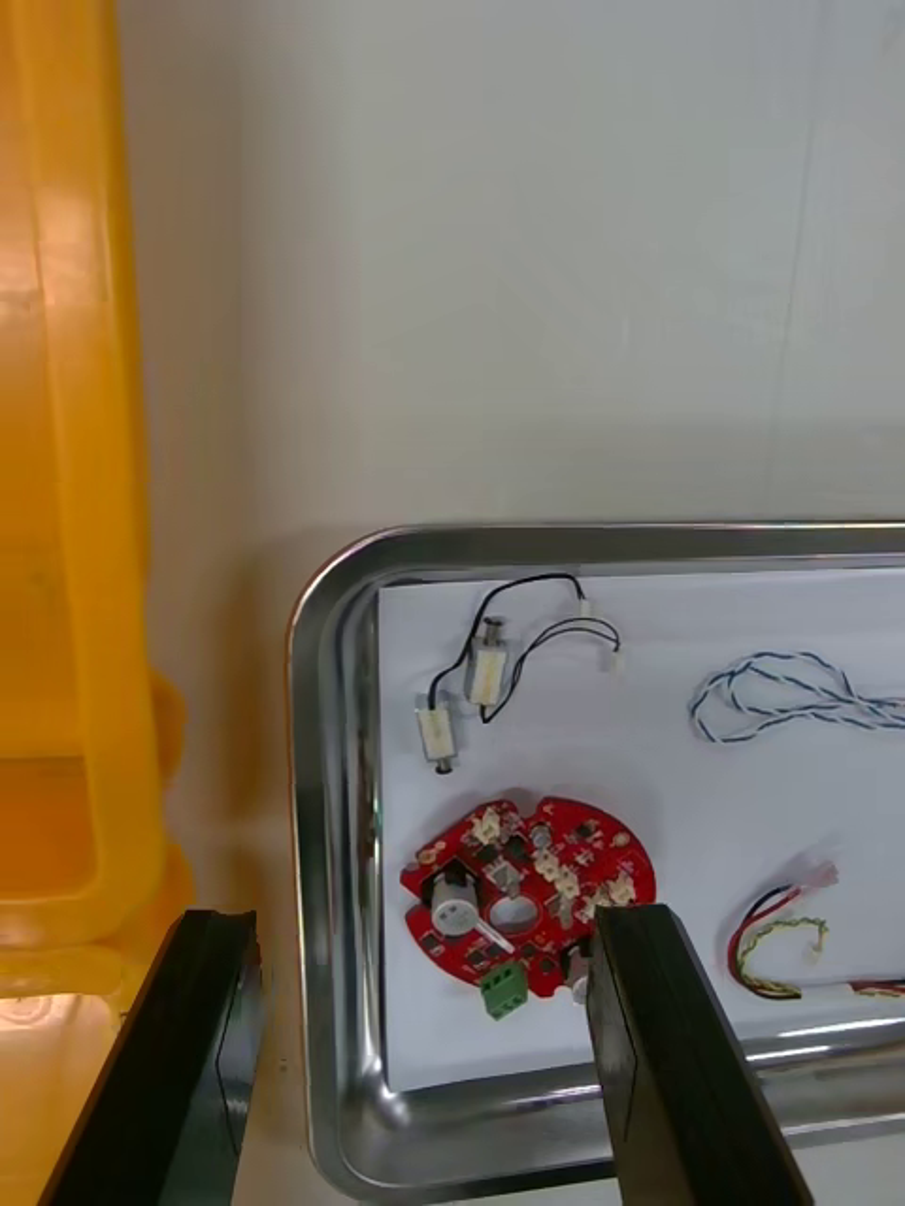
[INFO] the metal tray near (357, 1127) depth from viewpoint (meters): 0.28
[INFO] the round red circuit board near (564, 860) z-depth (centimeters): 26
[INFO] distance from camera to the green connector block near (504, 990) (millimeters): 272
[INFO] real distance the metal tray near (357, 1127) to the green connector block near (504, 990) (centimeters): 8
